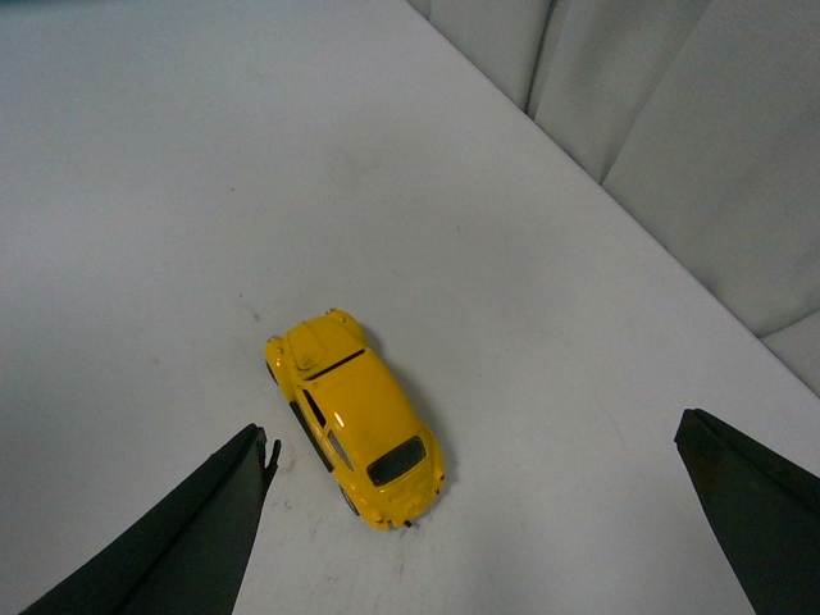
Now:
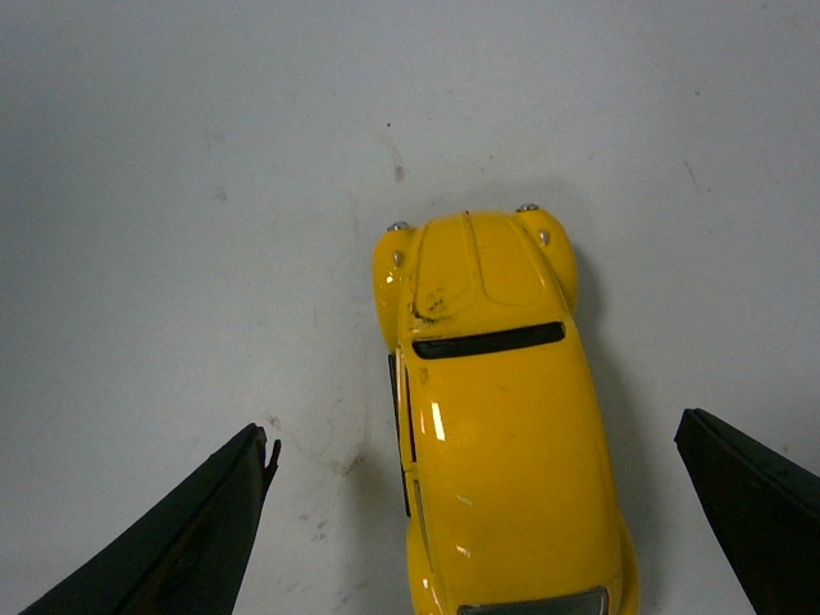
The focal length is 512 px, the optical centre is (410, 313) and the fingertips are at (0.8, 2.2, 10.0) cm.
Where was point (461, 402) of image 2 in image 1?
[334, 387]
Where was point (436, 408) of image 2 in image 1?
[325, 393]
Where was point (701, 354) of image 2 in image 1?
[433, 350]
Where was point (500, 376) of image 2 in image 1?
[346, 372]
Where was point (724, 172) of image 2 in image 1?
[412, 270]
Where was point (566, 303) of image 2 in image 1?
[363, 343]
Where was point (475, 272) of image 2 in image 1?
[318, 343]
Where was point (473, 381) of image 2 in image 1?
[336, 379]
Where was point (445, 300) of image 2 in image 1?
[310, 358]
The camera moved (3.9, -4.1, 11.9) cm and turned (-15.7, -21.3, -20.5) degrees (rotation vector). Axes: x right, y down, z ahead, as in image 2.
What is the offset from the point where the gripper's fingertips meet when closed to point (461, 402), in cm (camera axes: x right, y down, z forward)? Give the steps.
Same point in image 1: (334, 387)
Lens distortion: small
With the camera's turn undone = (334, 387) rotated by (15.7, 21.3, 20.5) degrees = (528, 250)
Shift in y = 250 - 402 = -152 px
Pixels from centre = 250 - 313 = -63 px
Depth = (focal length * move down - pixels from centre * move ahead) / shift = (512 * (-4.1) - (-63) * 11.9) / (-152) = (-2099.2 - (-749.7)) / (-152) = -1349.5 / (-152) = 8.9 cm
Right of the camera = (x - centre x) * depth / focal length = (461 - 410) * 8.9 / 512 = 0.9 cm
Down from the camera = (y - centre y) * depth / focal length = (402 - 313) * 8.9 / 512 = 1.5 cm
From the fingertips = (right, down, depth) - fingertips = (0.9, 1.5, 8.9) - (0.8, 2.2, 10.0) = (0.1, -0.7, -1.1) cm
Between the fingers? maybe
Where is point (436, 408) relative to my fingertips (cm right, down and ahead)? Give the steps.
Same point in image 1: (325, 393)
Lens distortion: small
With the camera's turn undone = (325, 393) rotated by (15.7, 21.3, 20.5) degrees = (517, 253)
Shift in y = 253 - 408 = -155 px
Pixels from centre = 253 - 313 = -60 px
Depth = (focal length * move down - pixels from centre * move ahead) / shift = (512 * (-4.1) - (-60) * 11.9) / (-155) = (-2099.2 - (-714)) / (-155) = -1385.2 / (-155) = 8.9 cm
Right of the camera = (x - centre x) * depth / focal length = (436 - 410) * 8.9 / 512 = 0.5 cm
Down from the camera = (y - centre y) * depth / focal length = (408 - 313) * 8.9 / 512 = 1.7 cm
From the fingertips = (right, down, depth) - fingertips = (0.5, 1.7, 8.9) - (0.8, 2.2, 10.0) = (-0.3, -0.5, -1.1) cm
Between the fingers? maybe
